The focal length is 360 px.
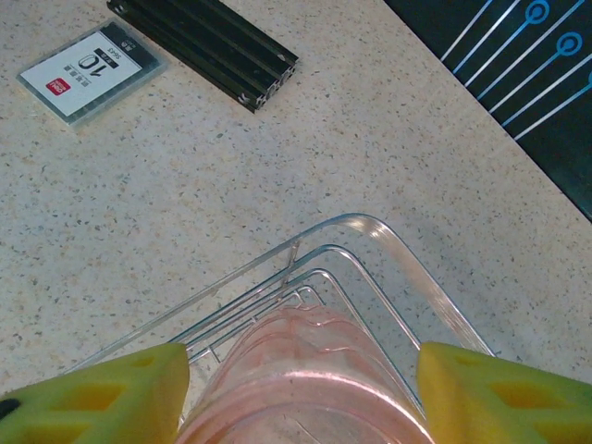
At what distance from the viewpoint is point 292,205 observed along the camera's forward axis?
0.27 metres

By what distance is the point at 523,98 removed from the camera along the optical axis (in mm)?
334

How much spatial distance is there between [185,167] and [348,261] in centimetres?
13.8

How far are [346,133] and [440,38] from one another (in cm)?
16.0

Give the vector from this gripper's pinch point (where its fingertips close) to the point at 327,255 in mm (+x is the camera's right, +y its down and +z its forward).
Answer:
(21, -12, 174)

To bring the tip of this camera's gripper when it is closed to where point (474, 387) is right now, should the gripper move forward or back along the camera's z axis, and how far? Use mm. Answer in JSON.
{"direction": "back", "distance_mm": 26}

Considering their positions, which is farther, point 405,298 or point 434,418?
point 405,298

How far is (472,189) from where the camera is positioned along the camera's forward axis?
323mm

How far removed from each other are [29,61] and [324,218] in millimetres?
246

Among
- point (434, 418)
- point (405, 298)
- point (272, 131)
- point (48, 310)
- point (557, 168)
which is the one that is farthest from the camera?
point (557, 168)

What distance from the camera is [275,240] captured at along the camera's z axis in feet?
0.86

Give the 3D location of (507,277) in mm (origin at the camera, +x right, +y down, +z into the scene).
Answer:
(175, 43, 299)

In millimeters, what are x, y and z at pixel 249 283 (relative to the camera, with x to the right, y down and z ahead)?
(-33, 39, 247)

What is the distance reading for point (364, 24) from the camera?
0.36 meters

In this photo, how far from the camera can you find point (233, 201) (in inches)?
10.39

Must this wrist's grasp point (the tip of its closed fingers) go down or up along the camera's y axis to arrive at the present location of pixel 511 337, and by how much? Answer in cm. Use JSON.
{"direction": "down", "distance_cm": 5.3}

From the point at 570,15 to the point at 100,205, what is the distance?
376 mm

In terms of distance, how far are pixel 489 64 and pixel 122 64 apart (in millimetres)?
323

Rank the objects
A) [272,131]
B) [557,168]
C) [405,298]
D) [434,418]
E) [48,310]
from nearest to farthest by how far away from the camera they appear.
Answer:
[434,418]
[48,310]
[405,298]
[272,131]
[557,168]

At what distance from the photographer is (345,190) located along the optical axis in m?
0.29

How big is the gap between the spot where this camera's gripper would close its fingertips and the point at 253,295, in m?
0.15

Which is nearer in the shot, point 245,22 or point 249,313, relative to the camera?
point 249,313

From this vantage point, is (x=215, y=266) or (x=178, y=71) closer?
(x=215, y=266)

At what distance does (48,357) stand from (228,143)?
180 mm

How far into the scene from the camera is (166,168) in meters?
0.26

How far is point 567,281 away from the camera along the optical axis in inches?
12.33

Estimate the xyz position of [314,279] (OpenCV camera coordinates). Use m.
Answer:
(0.012, 0.039, 0.258)
